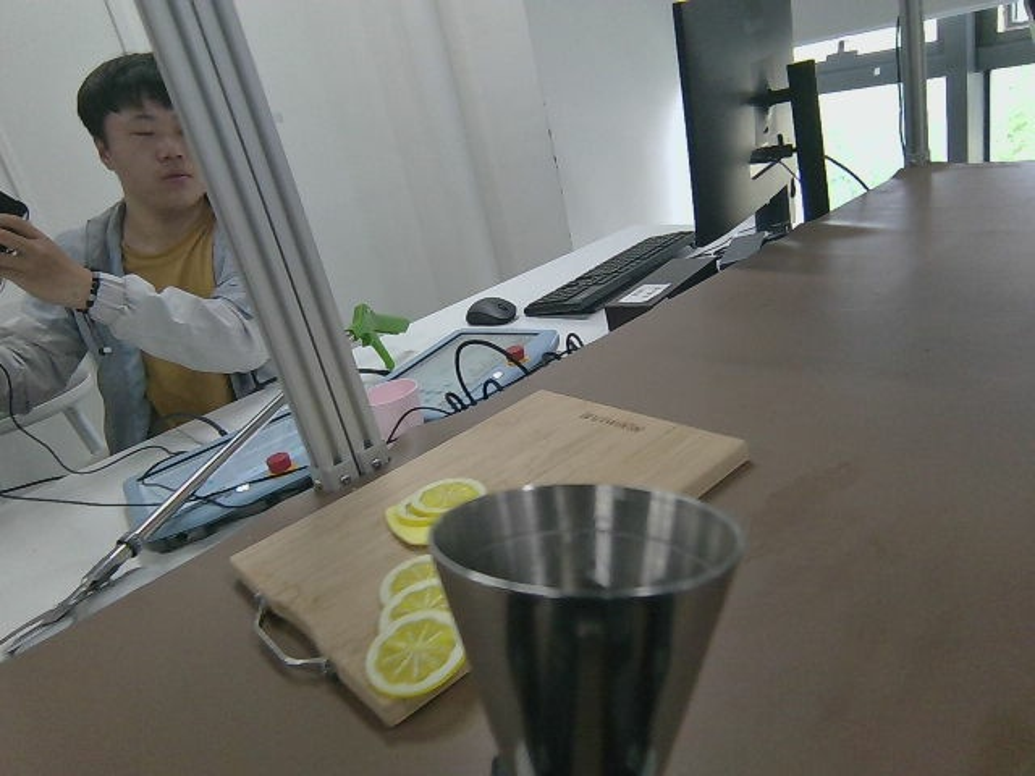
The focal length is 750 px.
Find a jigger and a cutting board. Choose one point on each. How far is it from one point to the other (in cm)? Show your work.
Jigger: at (599, 626), depth ≈ 12.6 cm
Cutting board: at (317, 573), depth ≈ 52.5 cm
Offset in the image plane ≈ 17.6 cm
Depth offset = 52.5 − 12.6 = 39.9 cm
Distance = √(offset in the image plane² + depth offset²) = √(17.6² + 39.9²) = 43.6 cm
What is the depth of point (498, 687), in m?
0.138
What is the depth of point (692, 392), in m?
0.709
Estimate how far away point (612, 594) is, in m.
0.124
